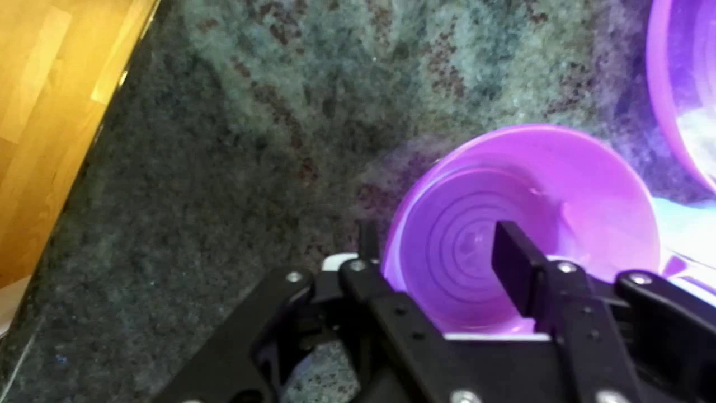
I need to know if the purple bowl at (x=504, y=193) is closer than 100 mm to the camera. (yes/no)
No

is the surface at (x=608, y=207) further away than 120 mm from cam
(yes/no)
Yes

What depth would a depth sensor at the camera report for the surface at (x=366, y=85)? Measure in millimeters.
191

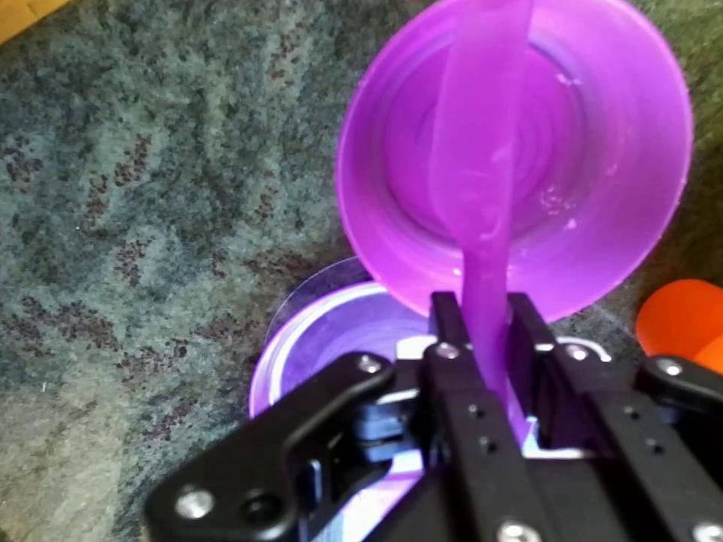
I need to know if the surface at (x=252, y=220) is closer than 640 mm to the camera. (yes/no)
Yes

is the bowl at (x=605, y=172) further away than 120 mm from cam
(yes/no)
Yes

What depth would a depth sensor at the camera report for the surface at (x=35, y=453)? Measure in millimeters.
391

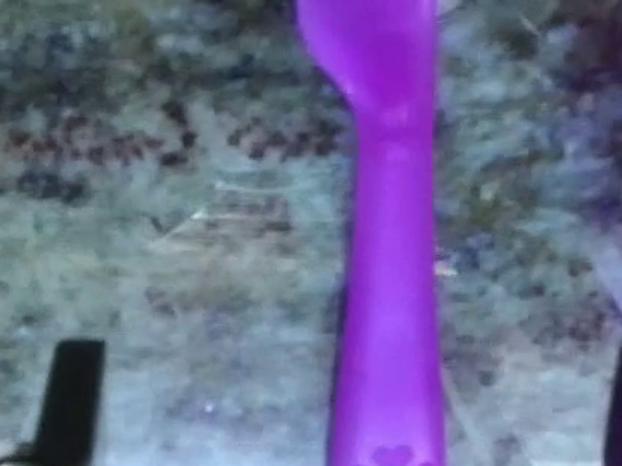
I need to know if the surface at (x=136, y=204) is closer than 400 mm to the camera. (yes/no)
Yes

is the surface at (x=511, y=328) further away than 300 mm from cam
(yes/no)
No

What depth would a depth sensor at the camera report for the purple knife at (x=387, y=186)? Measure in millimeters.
193

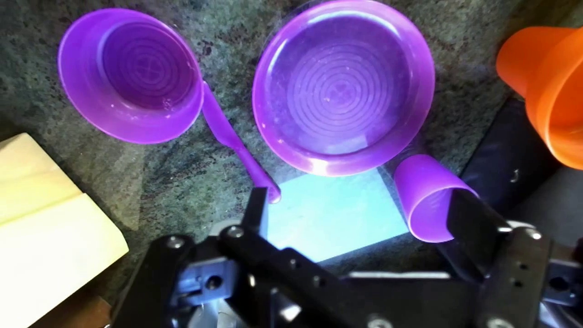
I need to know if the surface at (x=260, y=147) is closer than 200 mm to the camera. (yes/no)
No

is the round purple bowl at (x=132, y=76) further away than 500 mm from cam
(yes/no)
No

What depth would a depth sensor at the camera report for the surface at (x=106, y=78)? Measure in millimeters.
333

